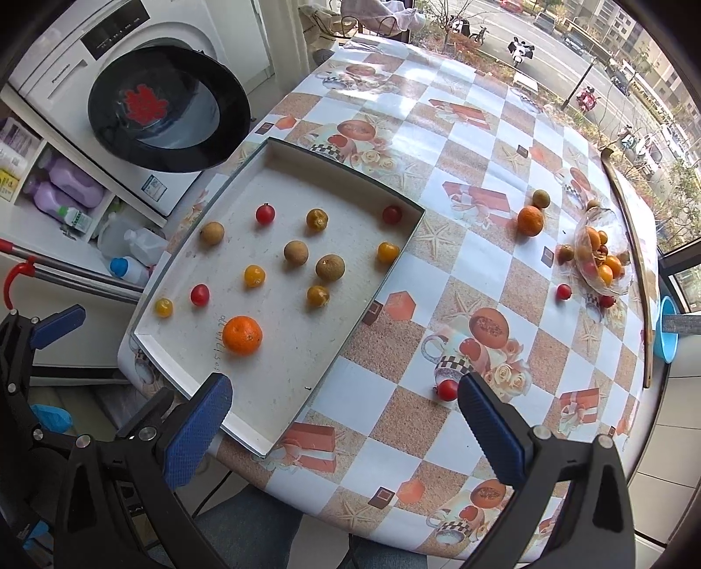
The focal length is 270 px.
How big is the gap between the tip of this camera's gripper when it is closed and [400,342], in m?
0.145

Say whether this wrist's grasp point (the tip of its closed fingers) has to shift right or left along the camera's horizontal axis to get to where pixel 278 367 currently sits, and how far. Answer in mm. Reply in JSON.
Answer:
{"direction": "left", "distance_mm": 67}

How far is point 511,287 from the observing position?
0.878 feet

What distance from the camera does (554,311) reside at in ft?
0.851

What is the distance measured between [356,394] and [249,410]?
0.113m

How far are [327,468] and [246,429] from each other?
0.303 feet

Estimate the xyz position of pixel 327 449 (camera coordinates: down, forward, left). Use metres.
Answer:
(0.154, 0.245, 0.017)

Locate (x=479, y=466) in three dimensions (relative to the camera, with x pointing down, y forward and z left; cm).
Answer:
(18.9, 23.2, -15.2)

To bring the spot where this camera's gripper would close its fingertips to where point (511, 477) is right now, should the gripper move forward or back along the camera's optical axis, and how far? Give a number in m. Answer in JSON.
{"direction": "back", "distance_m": 0.069}

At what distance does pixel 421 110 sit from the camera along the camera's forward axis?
12.53 inches

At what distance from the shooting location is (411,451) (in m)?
0.242

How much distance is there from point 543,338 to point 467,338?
0.360ft

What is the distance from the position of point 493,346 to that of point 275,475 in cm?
27.2

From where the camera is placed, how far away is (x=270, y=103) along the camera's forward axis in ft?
3.347

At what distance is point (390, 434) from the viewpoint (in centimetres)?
24.6

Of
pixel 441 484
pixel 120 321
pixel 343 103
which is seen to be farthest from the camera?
pixel 120 321

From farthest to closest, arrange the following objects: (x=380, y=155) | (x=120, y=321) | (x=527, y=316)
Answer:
(x=120, y=321)
(x=380, y=155)
(x=527, y=316)

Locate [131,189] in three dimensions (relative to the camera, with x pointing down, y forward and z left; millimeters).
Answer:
(-380, 659, 736)

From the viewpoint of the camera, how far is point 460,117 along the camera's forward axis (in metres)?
0.315

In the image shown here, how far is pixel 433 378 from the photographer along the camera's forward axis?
0.838 feet

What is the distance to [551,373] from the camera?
0.246 m

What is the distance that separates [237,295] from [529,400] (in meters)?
0.353

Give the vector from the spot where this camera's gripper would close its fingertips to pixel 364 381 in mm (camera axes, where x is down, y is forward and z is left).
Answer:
(46, 129, -19)

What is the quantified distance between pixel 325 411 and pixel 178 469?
204 millimetres

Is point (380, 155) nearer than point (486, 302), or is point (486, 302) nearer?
point (486, 302)

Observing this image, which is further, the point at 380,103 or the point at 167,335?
the point at 380,103

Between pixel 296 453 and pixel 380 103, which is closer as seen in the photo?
pixel 296 453
